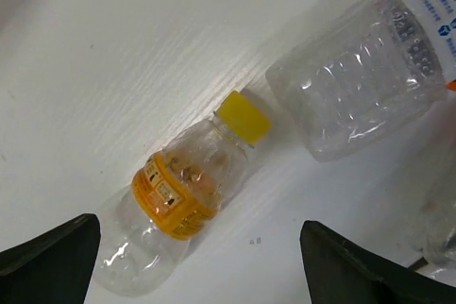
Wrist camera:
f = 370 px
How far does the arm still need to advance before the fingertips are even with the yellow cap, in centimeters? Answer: 8.5 cm or so.
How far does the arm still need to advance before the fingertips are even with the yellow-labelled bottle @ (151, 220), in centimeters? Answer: 4.1 cm or so.
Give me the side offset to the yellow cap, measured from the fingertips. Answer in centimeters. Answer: Maybe 1.9 cm to the right.
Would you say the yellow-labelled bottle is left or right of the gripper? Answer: Left for the yellow-labelled bottle.
